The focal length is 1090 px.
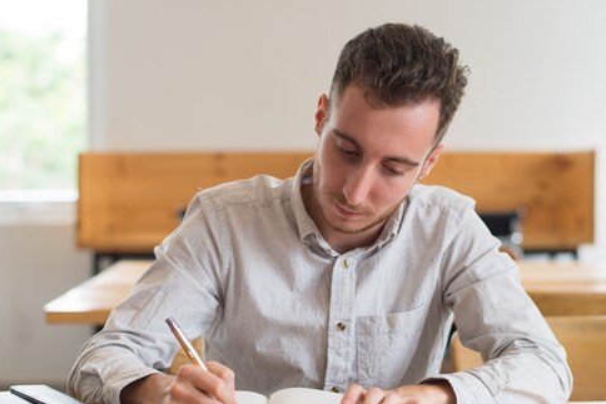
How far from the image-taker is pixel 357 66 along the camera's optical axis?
1551mm

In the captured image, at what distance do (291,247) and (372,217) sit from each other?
0.54 ft

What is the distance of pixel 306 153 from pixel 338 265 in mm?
3151

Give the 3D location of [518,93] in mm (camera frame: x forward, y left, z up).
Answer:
(4911, -972, 490)

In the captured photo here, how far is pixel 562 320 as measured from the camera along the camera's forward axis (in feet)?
6.47

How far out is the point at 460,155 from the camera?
4810 millimetres

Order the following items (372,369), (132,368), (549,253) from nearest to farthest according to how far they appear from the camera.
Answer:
(132,368) → (372,369) → (549,253)

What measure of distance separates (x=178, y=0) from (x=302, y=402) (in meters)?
3.70

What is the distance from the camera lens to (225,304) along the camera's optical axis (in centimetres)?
170

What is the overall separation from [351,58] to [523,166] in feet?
11.1

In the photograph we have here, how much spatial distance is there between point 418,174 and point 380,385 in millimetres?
348

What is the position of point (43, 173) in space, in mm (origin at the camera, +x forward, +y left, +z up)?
(5048, 1207, 134)

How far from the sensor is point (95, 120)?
16.2 ft

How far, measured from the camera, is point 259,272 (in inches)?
66.1

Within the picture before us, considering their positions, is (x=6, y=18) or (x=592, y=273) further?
(x=6, y=18)

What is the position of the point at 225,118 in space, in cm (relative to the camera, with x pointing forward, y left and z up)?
(488, 35, 38)

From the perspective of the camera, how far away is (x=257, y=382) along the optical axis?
171cm

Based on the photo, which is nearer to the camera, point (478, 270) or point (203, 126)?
point (478, 270)

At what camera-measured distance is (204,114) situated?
4.89 meters

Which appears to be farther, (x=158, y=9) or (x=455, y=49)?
(x=158, y=9)

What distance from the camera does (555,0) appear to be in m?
4.88

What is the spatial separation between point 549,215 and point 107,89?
6.74ft

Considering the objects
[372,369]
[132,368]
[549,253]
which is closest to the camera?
[132,368]
